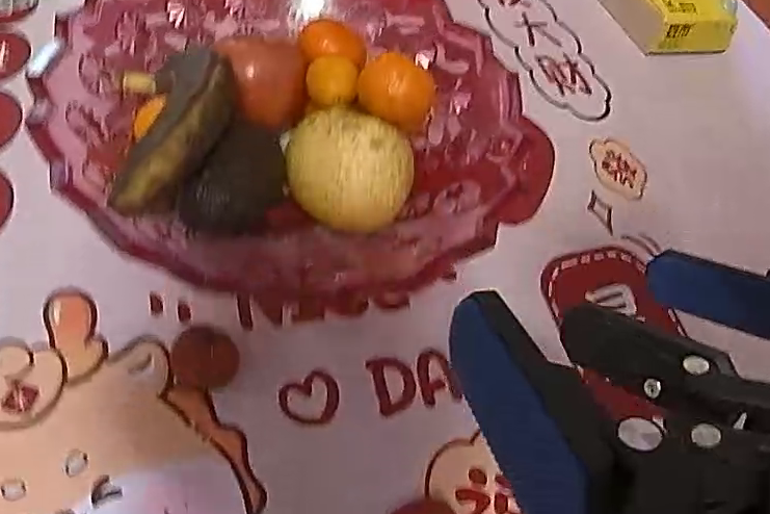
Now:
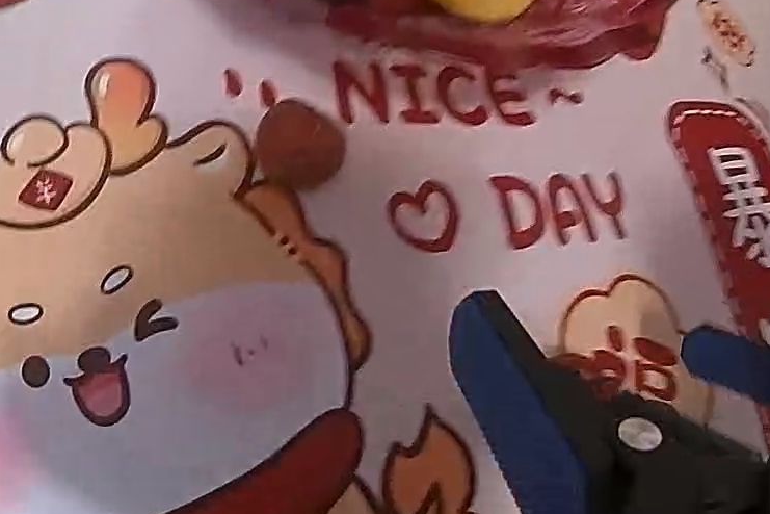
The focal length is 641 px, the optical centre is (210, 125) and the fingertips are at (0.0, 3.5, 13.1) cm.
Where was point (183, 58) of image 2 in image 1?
[117, 286]
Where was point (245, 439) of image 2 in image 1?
out of view
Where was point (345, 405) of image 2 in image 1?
out of view
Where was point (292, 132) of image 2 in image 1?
[200, 348]
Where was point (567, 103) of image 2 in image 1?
[442, 282]
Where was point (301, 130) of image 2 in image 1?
[207, 346]
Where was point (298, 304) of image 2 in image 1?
[210, 474]
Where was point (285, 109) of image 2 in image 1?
[192, 332]
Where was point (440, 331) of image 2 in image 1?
[321, 486]
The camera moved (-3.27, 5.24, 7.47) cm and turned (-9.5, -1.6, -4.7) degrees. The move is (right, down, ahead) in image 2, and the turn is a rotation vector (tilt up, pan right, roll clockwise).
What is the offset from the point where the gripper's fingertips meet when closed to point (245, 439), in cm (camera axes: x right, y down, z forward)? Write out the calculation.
Same point in image 1: out of view, so can't triangulate
Estimated depth ≈ 17.8 cm
Right of the camera ≈ 1.1 cm
Down from the camera ≈ 9.5 cm
From the fingertips = (right, down, depth) - fingertips = (1.1, 9.5, 17.8) - (0.0, 3.5, 13.1) = (1.1, 6.0, 4.7) cm
If I closed now, would that point be between the fingertips? no
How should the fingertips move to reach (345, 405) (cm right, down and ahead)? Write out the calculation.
Same point in image 1: out of view, so can't triangulate
Estimated depth ≈ 18.6 cm
Right of the camera ≈ 4.3 cm
Down from the camera ≈ 8.8 cm
From the fingertips = (right, down, depth) - fingertips = (4.3, 8.8, 18.6) - (0.0, 3.5, 13.1) = (4.3, 5.3, 5.5) cm
If I closed now, would that point be between the fingertips? no
